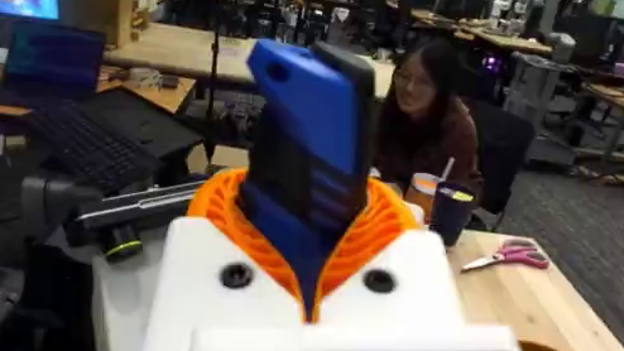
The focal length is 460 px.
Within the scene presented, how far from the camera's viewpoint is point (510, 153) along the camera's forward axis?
157.3 cm

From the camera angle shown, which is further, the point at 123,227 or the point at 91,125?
the point at 91,125

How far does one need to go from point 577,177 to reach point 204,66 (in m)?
3.079

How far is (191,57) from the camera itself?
2.124m

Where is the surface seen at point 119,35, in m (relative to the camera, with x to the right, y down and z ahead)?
(-0.874, -0.634, 2.046)

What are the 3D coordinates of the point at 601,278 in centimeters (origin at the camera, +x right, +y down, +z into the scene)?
(146.3, 51.8, 240.1)

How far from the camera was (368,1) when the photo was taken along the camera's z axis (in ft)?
14.971

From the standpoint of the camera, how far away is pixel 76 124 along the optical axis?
108.1cm

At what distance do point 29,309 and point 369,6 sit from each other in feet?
15.414

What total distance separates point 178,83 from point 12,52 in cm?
58.7

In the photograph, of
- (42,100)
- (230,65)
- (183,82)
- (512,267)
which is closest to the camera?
(512,267)

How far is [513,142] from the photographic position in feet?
5.150

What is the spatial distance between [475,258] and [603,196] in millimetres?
3111

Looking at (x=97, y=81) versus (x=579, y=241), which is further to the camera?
(x=579, y=241)

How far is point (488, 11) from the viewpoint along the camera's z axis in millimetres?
4841

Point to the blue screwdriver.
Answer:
[307,159]

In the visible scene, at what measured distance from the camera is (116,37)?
2.043 meters

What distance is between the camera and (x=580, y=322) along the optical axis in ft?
2.512
